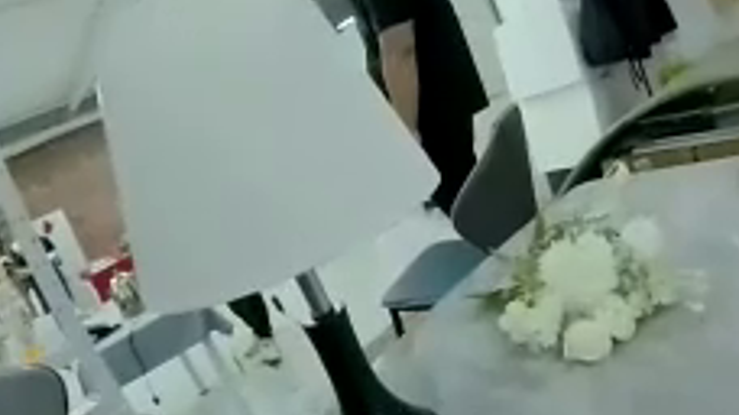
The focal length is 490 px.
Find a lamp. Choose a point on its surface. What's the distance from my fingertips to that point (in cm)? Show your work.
Where the fingertips would meet: at (308, 411), depth: about 10.7 cm
Lamp: at (251, 150), depth: about 24.7 cm
Forward = object depth - fingertip depth = 24.7 - 10.7 = 14.0 cm
Right of the fingertips: about -3.8 cm
Down from the fingertips: about -6.8 cm
Straight-line distance = sqrt(forward^2 + right^2 + down^2) = sqrt(14.0^2 + (-3.8)^2 + (-6.8)^2) = 16.0 cm
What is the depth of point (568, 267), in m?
0.38
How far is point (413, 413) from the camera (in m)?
0.35
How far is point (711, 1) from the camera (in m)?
2.22
